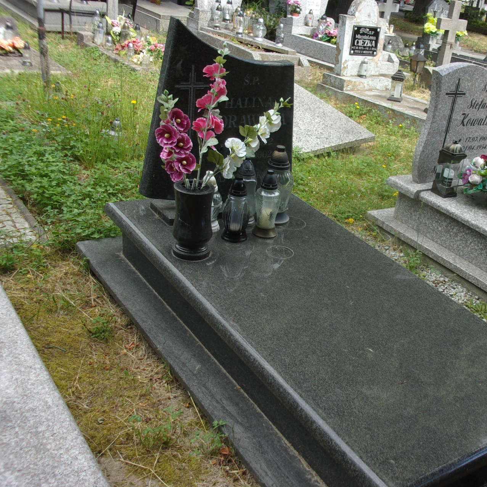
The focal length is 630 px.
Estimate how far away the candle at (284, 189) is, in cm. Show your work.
Endpoints: (277, 145), (286, 223)
Real size ≈ 33.0 cm
Apparent size = √((286 - 277)² + (223 - 145)²) = 79 px
Depth = focal length · real size / apparent size = 630 · 33.0 / 79 = 263.2 cm
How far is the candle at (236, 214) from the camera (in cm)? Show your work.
Endpoints: (236, 178), (235, 243)
Real size ≈ 24.7 cm
Apparent size = √((236 - 235)² + (243 - 178)²) = 65 px
Depth = focal length · real size / apparent size = 630 · 24.7 / 65 = 239.4 cm
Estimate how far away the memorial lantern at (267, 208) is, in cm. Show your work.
Endpoints: (269, 169), (264, 238)
Real size ≈ 27.2 cm
Apparent size = √((269 - 264)² + (238 - 169)²) = 69 px
Depth = focal length · real size / apparent size = 630 · 27.2 / 69 = 248.3 cm
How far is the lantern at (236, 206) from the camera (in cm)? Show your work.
Endpoints: (236, 178), (235, 242)
Real size ≈ 24.6 cm
Apparent size = √((236 - 235)² + (242 - 178)²) = 64 px
Depth = focal length · real size / apparent size = 630 · 24.6 / 64 = 242.2 cm
